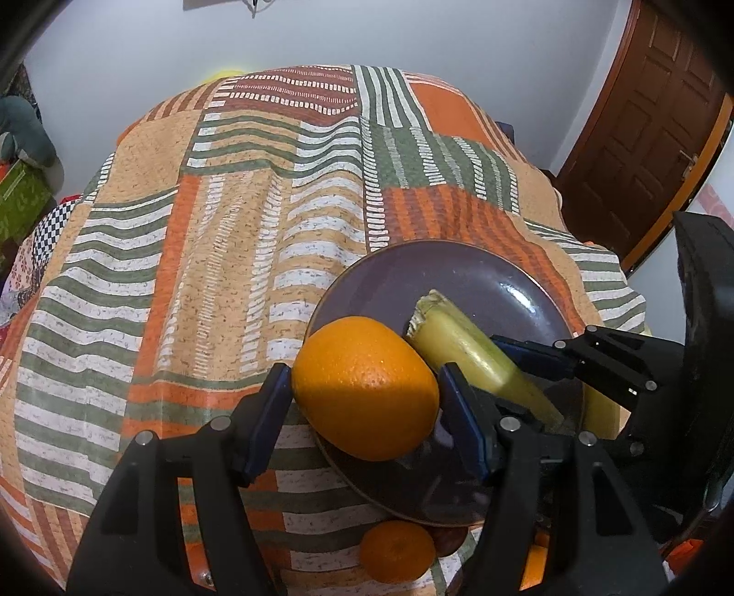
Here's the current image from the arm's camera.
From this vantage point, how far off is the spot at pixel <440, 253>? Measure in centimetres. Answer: 20.3 centimetres from the camera.
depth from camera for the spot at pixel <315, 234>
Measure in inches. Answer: About 7.7 inches.
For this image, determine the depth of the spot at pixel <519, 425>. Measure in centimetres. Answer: 7.0 centimetres.
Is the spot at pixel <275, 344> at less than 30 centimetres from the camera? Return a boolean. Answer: true
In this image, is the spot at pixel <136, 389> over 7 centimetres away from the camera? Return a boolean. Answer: true
